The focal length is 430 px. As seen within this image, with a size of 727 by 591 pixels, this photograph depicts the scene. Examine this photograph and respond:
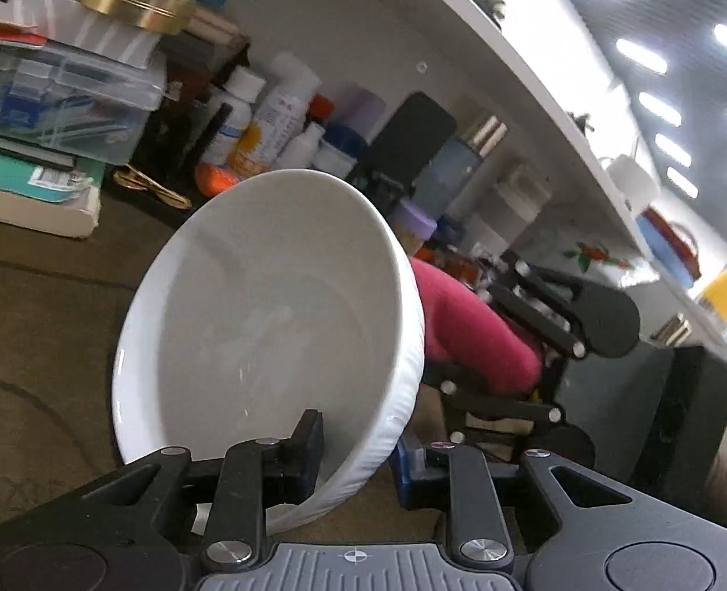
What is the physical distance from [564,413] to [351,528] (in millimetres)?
142

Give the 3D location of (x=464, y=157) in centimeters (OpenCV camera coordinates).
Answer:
(12.8, -17.6, 51.4)

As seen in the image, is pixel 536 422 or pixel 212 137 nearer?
pixel 536 422

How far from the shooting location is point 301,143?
0.373 metres

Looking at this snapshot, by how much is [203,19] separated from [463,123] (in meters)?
0.356

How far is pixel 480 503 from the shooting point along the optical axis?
71 mm

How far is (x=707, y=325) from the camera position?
0.532 m

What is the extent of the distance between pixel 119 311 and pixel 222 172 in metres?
0.163

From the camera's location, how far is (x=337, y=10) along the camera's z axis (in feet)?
1.215

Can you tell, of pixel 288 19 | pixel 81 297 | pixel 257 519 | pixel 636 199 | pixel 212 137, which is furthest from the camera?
pixel 636 199

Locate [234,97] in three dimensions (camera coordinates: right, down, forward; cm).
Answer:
(-11.0, -17.4, 33.4)

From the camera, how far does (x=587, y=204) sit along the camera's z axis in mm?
651

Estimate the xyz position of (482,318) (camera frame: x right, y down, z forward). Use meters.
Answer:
(0.064, 0.012, 0.225)

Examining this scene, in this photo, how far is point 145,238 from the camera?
243mm

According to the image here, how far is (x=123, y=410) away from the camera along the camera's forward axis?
14.8 centimetres

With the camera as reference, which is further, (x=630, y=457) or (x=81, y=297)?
(x=630, y=457)

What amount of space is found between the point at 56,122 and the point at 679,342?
745 mm

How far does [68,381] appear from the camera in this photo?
14.3cm

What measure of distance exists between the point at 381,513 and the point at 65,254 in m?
0.215

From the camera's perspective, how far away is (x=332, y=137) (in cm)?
40.1

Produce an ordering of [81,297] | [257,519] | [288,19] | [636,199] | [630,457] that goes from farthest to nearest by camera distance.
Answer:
[636,199] → [288,19] → [630,457] → [81,297] → [257,519]

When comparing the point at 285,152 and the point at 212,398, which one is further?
the point at 285,152

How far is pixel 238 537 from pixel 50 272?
0.610 ft
